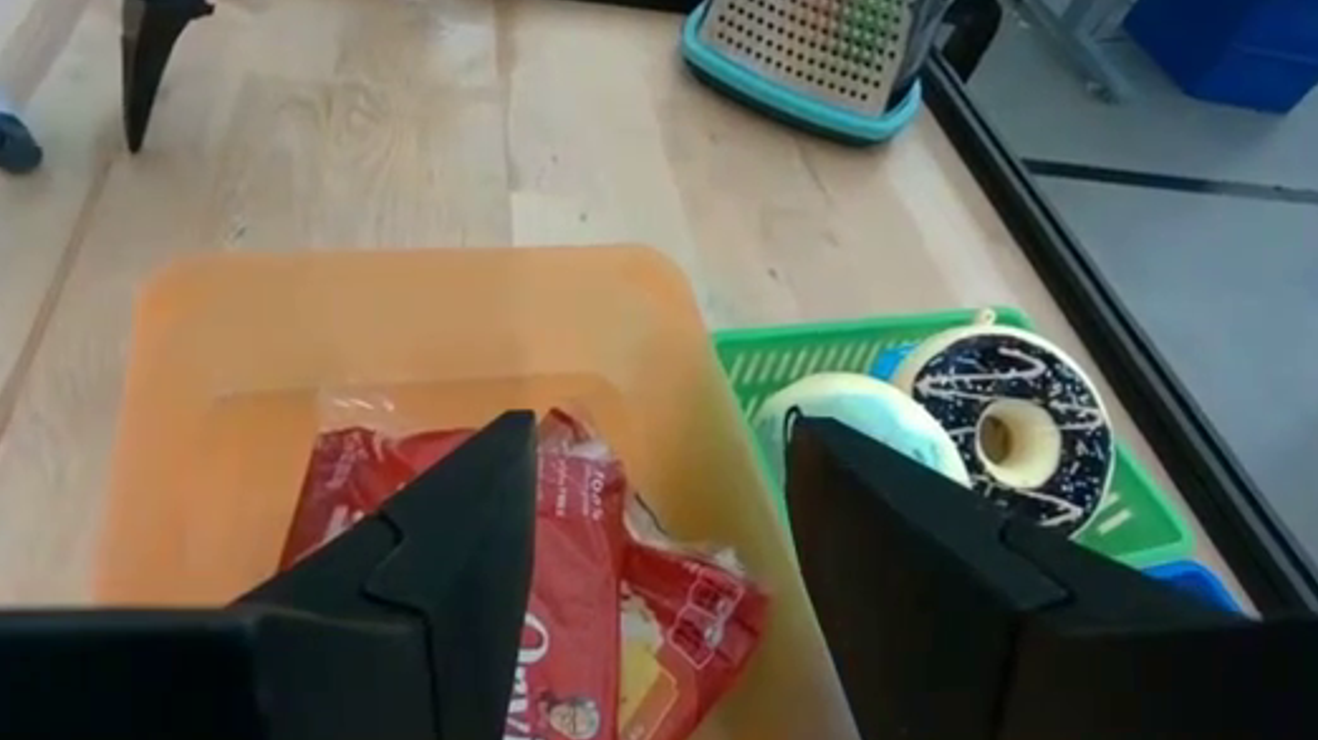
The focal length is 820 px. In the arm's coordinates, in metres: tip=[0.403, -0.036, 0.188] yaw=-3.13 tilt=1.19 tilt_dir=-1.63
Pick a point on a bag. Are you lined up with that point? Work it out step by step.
Bag: pixel (581, 551)
Spot straight below the gripper: below the picture
Offset right in the picture ≈ 0.012 m
Offset up in the picture ≈ 0.054 m
Picture right, in the arm's axes = (cos(yaw), sin(yaw)) = (cos(-3.13), sin(-3.13)) = (-1.000, -0.012)
Picture up, in the arm's axes = (-sin(yaw), cos(yaw)) = (0.012, -1.000)
Move = offset right × picture right + offset up × picture up = 0.012 × (-1.000, -0.012) + 0.054 × (0.012, -1.000) = (-0.011, -0.054) m
New position = tip + move = (0.403, -0.036) + (-0.011, -0.054) = (0.392, -0.090) m
Distance to move = √((-0.011)² + (-0.054)²) = 0.055 m
Lined up (within 0.02 m)? 0.055 ≥ 0.02, so no
